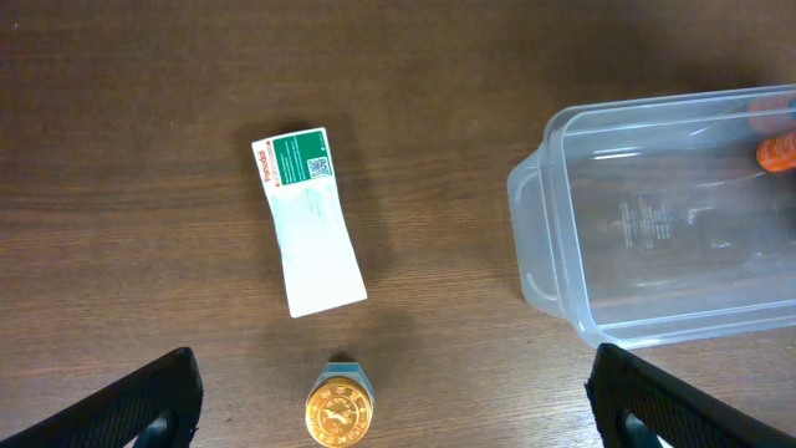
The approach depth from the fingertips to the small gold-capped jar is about 96 mm.
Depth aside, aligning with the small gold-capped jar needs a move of 33 mm to the left and 121 mm down.
